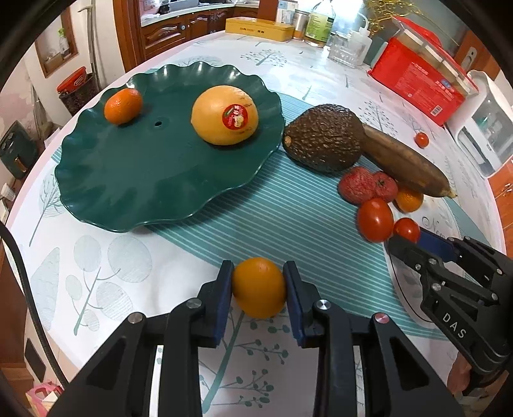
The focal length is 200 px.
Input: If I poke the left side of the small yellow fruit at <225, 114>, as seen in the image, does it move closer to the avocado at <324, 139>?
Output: Yes
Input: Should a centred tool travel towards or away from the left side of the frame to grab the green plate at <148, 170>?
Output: Towards
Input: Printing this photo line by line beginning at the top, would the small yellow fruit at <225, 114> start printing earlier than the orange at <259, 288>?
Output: Yes
